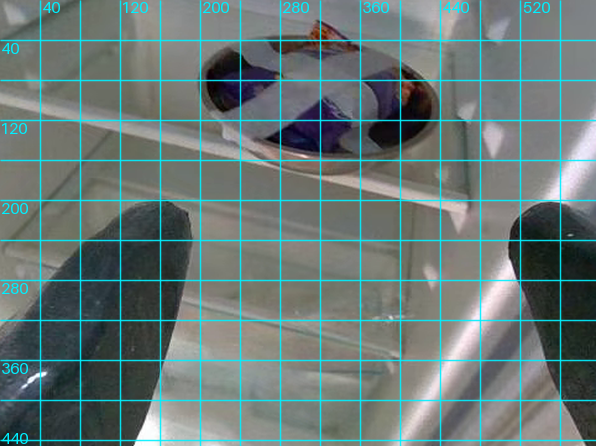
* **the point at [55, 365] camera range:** 5.8 cm
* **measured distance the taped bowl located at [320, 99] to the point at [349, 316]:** 23.2 cm
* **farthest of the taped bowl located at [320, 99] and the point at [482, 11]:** the point at [482, 11]
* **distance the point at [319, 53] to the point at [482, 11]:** 13.9 cm
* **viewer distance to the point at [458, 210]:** 32.2 cm
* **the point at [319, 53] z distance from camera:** 36.5 cm
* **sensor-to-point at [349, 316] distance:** 47.7 cm
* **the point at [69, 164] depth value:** 53.7 cm
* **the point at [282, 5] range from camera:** 51.1 cm
